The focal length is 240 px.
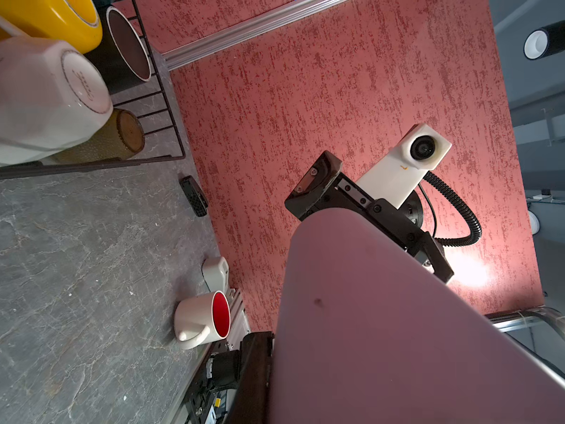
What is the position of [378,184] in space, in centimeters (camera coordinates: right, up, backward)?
(10.0, 2.7, -25.4)

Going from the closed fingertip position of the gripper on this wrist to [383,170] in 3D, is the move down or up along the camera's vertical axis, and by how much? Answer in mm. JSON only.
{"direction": "up", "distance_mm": 90}

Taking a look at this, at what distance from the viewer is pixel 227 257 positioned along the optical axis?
813mm

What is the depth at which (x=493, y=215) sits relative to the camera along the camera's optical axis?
2.488 ft

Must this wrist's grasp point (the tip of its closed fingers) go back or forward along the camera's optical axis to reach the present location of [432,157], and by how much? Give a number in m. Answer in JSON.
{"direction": "forward", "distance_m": 0.131}

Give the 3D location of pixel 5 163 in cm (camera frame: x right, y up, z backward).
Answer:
(-24.3, 4.0, -19.7)

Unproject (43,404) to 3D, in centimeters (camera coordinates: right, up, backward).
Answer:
(-23.0, -17.3, -22.0)

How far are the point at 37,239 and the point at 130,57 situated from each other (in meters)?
0.229

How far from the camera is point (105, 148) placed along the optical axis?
268mm

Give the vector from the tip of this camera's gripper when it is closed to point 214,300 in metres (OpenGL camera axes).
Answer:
(-0.134, -0.116, -0.381)

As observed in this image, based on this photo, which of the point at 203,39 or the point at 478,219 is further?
the point at 478,219

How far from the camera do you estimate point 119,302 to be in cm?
33.4

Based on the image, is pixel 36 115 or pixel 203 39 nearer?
pixel 36 115

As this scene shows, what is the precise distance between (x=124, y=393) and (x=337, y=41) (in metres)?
0.899

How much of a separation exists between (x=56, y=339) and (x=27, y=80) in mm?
238

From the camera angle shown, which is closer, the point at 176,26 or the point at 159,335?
the point at 159,335

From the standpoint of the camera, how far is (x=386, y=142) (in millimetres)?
749

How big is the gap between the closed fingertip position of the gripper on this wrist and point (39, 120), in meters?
0.226

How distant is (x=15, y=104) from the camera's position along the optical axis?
160 millimetres

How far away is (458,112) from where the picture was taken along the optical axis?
73.0 centimetres

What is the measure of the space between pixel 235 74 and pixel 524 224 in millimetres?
988

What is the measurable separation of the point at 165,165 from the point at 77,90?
0.389 metres

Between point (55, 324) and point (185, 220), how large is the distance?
0.349 meters

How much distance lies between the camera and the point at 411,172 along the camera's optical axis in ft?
0.782

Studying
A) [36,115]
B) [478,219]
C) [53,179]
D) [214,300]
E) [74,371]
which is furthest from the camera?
[478,219]

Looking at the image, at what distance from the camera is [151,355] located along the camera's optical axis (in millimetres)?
368

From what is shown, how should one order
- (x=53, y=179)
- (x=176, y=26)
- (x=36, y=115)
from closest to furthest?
(x=36, y=115) → (x=53, y=179) → (x=176, y=26)
